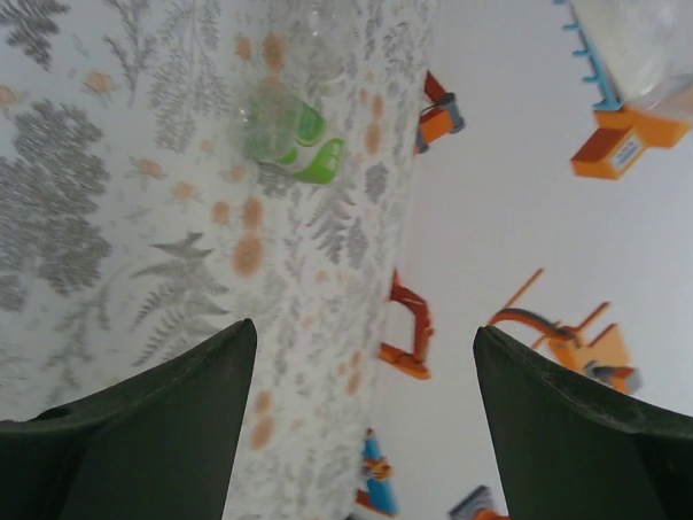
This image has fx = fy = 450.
Would a rule saying the gripper must be to the left of the bottle at x=279, y=131, in the camera's view, be satisfied? -> no
Which word, right or left, makes 'the bottle at x=279, y=131 is not to the ___ of the gripper' true from the camera's view? -> right
